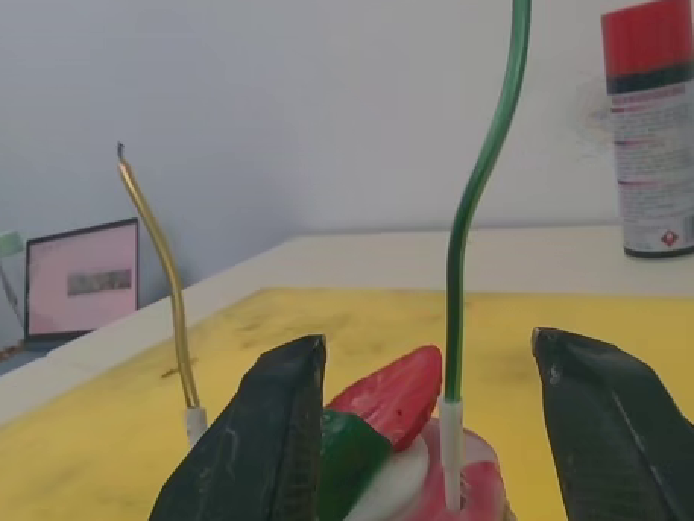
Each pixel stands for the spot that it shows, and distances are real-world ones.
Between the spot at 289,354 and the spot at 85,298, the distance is 1126 millimeters.
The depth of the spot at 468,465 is 135 millimeters.
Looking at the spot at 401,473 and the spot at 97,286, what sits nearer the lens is the spot at 401,473.
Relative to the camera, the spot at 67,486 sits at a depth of 320 millimeters.
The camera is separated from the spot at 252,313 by 537 millimeters.
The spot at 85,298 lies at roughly 1110 millimeters from the camera.
